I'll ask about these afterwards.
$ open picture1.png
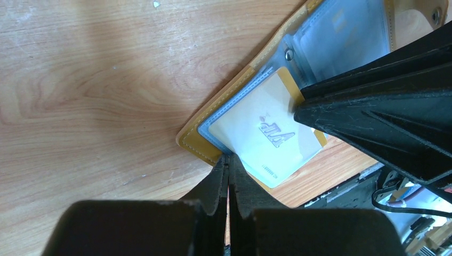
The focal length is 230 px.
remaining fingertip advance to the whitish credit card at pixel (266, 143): 8 mm
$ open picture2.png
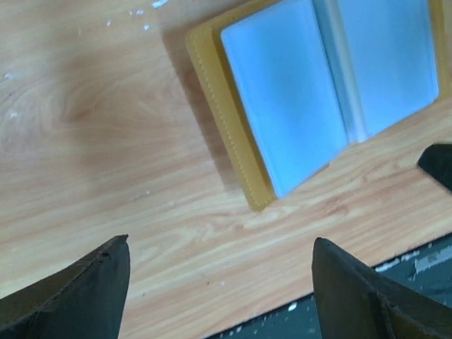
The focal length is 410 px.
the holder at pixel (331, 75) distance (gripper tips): 135 mm
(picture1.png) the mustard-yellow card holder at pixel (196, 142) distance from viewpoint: 133 mm
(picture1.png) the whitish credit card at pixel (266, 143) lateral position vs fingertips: right: 25 mm
